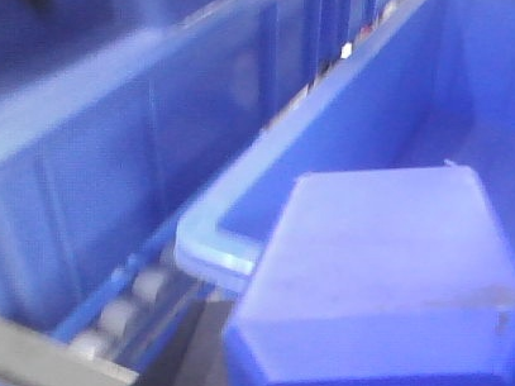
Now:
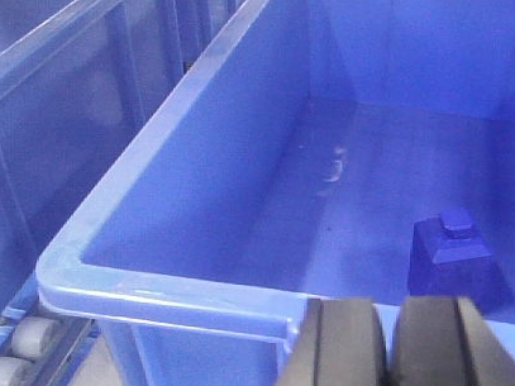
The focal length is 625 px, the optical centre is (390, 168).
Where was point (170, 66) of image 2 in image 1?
[306, 59]
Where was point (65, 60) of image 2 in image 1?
[221, 43]
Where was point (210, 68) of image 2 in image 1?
[349, 70]
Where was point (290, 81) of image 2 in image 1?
[415, 91]
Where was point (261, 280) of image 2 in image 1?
hidden
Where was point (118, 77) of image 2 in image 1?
[261, 65]
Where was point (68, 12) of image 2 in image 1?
[232, 0]
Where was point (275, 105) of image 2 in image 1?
[397, 112]
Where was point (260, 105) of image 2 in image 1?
[385, 110]
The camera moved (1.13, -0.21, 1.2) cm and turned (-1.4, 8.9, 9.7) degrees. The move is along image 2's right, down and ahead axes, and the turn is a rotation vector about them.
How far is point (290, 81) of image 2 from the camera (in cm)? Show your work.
Same point in image 1: (415, 91)
Lens distortion: small
With the camera's turn undone = (415, 91) rotated by (1.4, -8.9, -9.7) degrees = (303, 80)
Disparity in x = 303 - 290 = 13 px
Pixels from centre = 303 - 390 = -87 px
Depth = (focal length * move right - pixels from centre * move ahead) / disparity = (625 * 1.13 - (-87) * 1.2) / 13 = (706.25 - (-104.4)) / 13 = 810.65 / 13 = 62.4 cm
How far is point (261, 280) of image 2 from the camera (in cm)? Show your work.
Same point in image 1: hidden, so can't triangulate
Depth ≈ 49.2 cm
